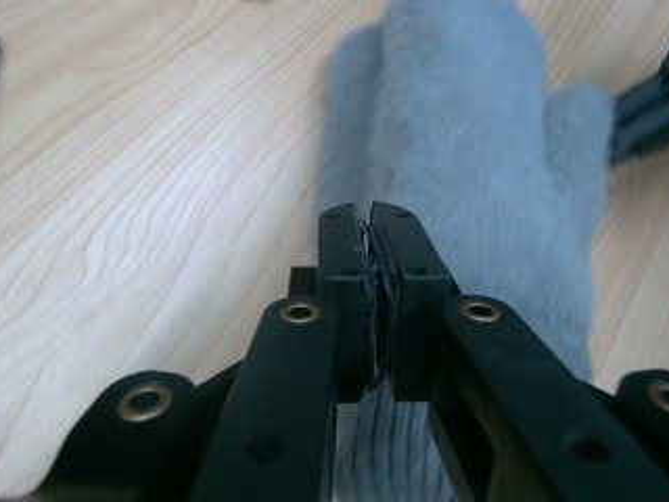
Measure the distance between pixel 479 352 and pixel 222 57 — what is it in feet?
0.71

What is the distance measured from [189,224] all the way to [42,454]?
0.10m

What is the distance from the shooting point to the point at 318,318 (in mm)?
75

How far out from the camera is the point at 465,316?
74mm

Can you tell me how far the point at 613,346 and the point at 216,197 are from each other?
7.57 inches

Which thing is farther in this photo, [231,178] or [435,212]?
[231,178]

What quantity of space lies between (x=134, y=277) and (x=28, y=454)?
69 mm

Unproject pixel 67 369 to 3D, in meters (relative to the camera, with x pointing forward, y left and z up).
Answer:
(0.163, 0.096, -0.043)

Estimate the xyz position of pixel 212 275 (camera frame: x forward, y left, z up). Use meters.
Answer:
(0.186, 0.050, -0.010)

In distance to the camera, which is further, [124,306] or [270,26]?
[270,26]

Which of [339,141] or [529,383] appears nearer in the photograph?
[529,383]

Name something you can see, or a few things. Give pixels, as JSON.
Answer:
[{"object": "mitten", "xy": [475, 157]}]

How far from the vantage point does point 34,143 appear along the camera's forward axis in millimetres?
195

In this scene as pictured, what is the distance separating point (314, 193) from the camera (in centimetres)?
21.0

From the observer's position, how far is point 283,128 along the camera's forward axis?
221mm

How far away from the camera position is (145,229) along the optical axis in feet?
0.62

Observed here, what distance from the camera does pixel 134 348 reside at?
170 mm

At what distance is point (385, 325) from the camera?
0.09 meters
